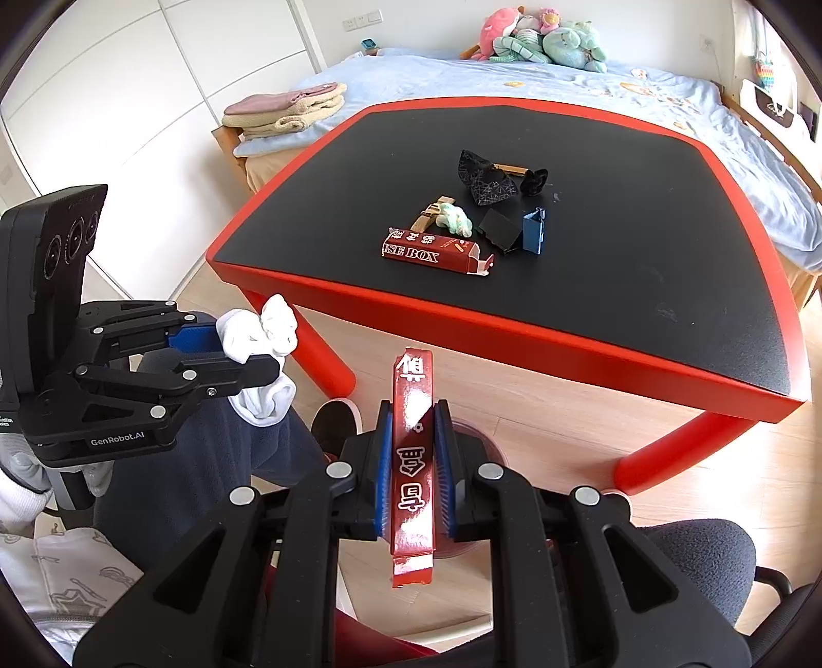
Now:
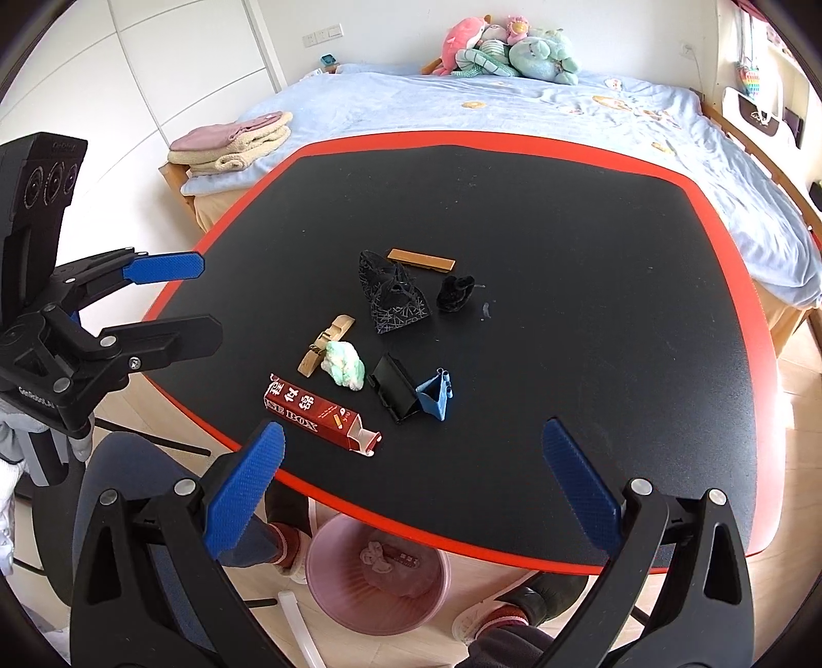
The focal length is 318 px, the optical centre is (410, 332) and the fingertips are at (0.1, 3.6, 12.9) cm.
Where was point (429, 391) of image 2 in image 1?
[536, 218]
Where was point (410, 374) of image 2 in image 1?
[512, 220]
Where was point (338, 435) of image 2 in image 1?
[458, 260]
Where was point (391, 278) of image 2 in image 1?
[487, 165]
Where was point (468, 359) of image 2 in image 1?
[550, 225]
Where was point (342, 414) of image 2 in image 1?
[462, 243]
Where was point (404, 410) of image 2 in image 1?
[509, 244]
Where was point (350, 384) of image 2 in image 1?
[462, 231]
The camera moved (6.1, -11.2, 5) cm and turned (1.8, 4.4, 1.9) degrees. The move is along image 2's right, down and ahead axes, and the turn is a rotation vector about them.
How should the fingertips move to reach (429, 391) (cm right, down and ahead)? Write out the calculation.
Same point in image 1: (536, 218)
Lens distortion: too large to triangulate
Estimated depth ~ 17.8 cm
Right of the camera = (x - centre x) * depth / focal length = (429 - 410) * 17.8 / 318 = 1.1 cm
Down from the camera = (y - centre y) * depth / focal length = (391 - 332) * 17.8 / 318 = 3.3 cm
Offset = (right, down, depth) - fingertips = (1.1, 3.3, 17.8) - (0.1, 3.6, 12.9) = (1.0, -0.3, 4.9) cm
If I closed now, would that point be between the fingertips? no
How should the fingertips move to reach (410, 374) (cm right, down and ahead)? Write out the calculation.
Same point in image 1: (512, 220)
Lens distortion: small
With the camera's turn undone = (512, 220) rotated by (-1.8, -4.4, -1.9) degrees = (481, 230)
Shift in y = 230 - 374 = -144 px
Pixels from centre = 230 - 332 = -102 px
Depth = (focal length * move down - pixels from centre * move ahead) / shift = (318 * (-11.2) - (-102) * 5) / (-144) = (-3561.6 - (-510)) / (-144) = -3051.6 / (-144) = 21.2 cm
Right of the camera = (x - centre x) * depth / focal length = (410 - 410) * 21.2 / 318 = 0.0 cm
Down from the camera = (y - centre y) * depth / focal length = (374 - 332) * 21.2 / 318 = 2.8 cm
Offset = (right, down, depth) - fingertips = (0.0, 2.8, 21.2) - (0.1, 3.6, 12.9) = (-0.1, -0.8, 8.3) cm
If I closed now, would that point be between the fingertips? no
